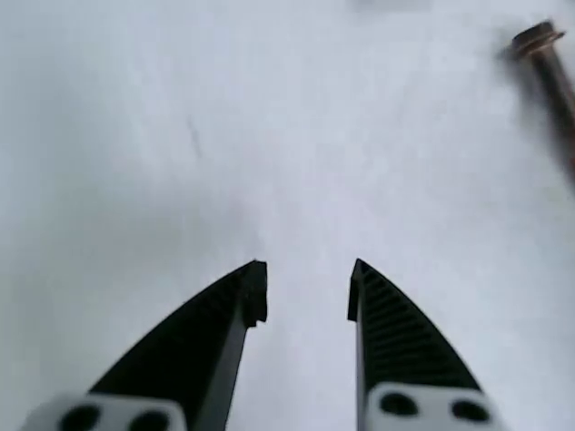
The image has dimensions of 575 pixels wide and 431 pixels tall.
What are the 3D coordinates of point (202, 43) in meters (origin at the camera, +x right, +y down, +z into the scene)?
(-0.045, -0.091, 0.216)

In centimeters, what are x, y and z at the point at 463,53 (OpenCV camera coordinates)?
(8.2, -7.5, 19.1)

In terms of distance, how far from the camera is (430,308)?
19.2 cm

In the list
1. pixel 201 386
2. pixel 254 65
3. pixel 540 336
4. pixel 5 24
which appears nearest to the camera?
pixel 201 386

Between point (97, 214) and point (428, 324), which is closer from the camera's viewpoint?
point (428, 324)

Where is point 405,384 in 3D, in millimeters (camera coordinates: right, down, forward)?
(23, 33, 80)

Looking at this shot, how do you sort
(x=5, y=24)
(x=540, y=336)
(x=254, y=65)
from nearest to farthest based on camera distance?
(x=540, y=336), (x=254, y=65), (x=5, y=24)

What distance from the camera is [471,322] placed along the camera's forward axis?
0.618ft

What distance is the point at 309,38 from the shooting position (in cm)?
20.5

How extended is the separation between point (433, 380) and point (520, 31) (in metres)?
0.175

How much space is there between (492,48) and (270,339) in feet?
0.572

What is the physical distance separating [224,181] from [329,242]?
2.46 inches

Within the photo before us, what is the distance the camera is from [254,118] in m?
0.210

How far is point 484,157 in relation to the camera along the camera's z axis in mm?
189

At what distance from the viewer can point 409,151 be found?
0.639 ft

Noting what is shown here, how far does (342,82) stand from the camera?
0.661 ft

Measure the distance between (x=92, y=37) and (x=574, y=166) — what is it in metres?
0.252

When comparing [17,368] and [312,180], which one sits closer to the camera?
[312,180]

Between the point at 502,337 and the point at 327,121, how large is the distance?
0.129 metres

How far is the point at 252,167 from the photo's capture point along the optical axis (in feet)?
0.687

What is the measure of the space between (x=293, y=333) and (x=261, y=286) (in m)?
0.088

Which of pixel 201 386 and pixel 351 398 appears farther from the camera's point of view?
pixel 351 398

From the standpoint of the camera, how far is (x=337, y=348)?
7.88 inches
